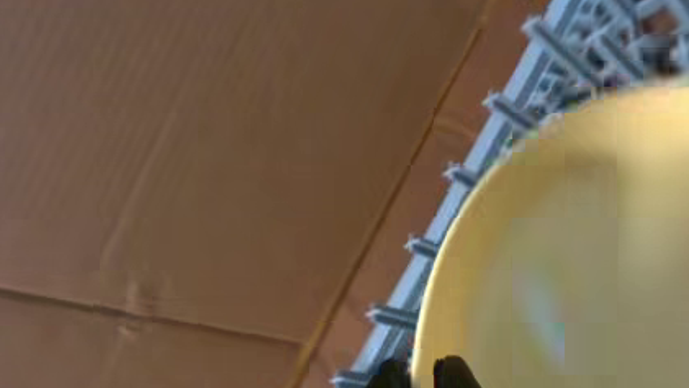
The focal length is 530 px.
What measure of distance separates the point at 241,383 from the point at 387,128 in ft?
0.931

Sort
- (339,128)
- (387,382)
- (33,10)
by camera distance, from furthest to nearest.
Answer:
(339,128) → (33,10) → (387,382)

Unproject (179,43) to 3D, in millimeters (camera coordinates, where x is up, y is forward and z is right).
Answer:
(110, 405, -119)

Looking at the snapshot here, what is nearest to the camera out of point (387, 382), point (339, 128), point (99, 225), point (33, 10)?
point (387, 382)

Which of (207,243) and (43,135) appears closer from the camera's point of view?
(43,135)

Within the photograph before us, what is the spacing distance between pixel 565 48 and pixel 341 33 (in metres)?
0.195

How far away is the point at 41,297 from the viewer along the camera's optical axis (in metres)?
0.423

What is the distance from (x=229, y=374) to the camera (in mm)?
519

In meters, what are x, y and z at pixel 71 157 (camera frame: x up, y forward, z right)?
(0.025, 0.400, -0.191)

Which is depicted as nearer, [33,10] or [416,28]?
[33,10]

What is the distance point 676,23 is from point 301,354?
43.9cm

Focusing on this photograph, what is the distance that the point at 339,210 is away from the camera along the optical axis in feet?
1.673

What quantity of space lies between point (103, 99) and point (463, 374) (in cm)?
37.7

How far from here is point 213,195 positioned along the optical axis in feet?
1.488

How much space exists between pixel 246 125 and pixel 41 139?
140 mm

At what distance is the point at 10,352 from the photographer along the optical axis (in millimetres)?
427

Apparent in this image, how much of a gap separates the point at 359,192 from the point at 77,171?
0.231 metres

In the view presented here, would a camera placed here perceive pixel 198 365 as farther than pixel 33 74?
Yes

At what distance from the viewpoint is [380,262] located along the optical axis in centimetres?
50.9

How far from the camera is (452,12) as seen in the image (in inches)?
19.38

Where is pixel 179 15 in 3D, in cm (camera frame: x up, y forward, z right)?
(12.8, 39.8, -11.7)

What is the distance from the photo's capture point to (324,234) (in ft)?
1.679

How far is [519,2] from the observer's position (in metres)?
0.473
